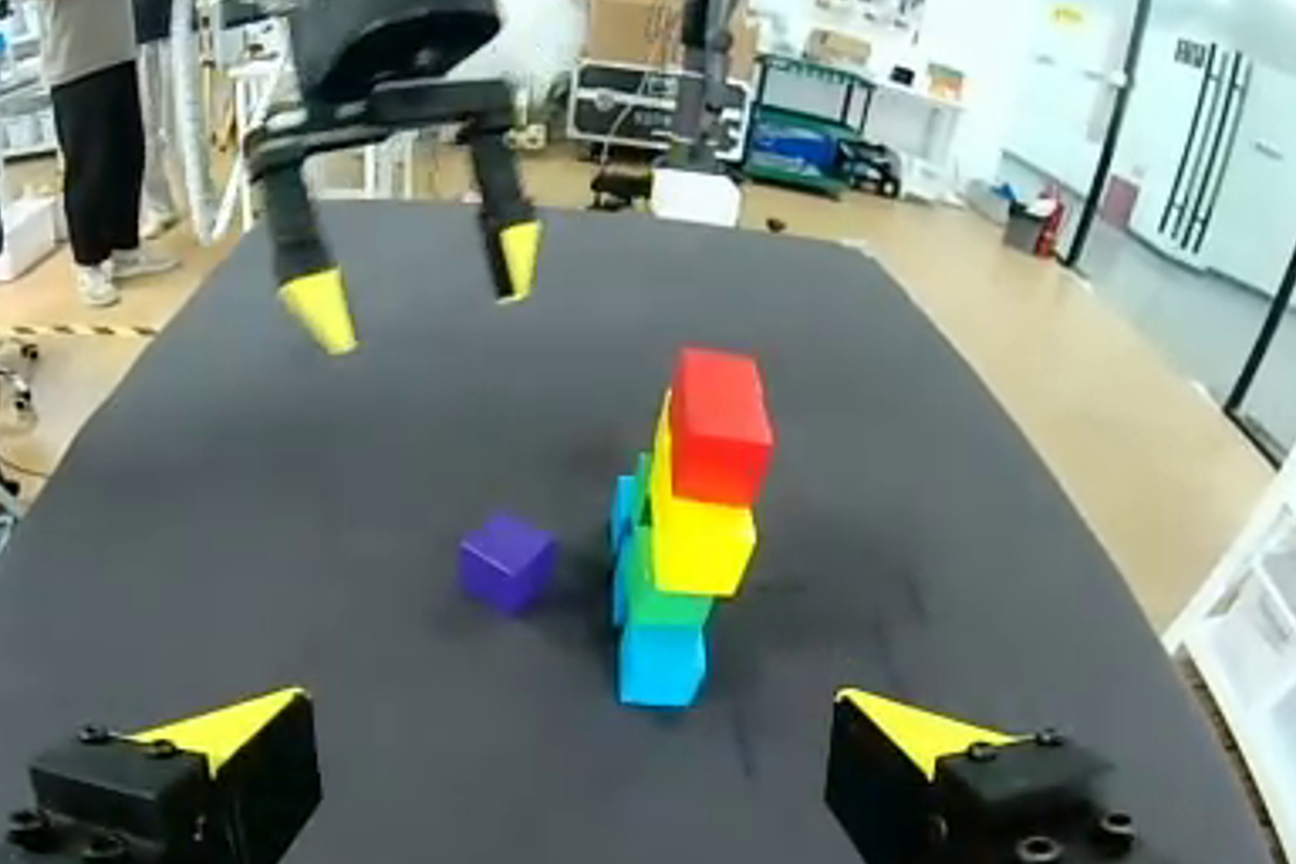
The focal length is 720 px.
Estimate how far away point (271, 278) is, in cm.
55.7
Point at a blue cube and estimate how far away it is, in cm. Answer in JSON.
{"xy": [663, 659], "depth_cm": 27.6}
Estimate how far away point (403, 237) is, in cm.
64.9
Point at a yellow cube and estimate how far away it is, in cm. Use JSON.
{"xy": [700, 541], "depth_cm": 24.8}
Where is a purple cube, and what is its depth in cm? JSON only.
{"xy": [504, 561], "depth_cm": 30.1}
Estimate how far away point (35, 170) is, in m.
3.12
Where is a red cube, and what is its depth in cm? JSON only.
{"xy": [717, 423], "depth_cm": 24.3}
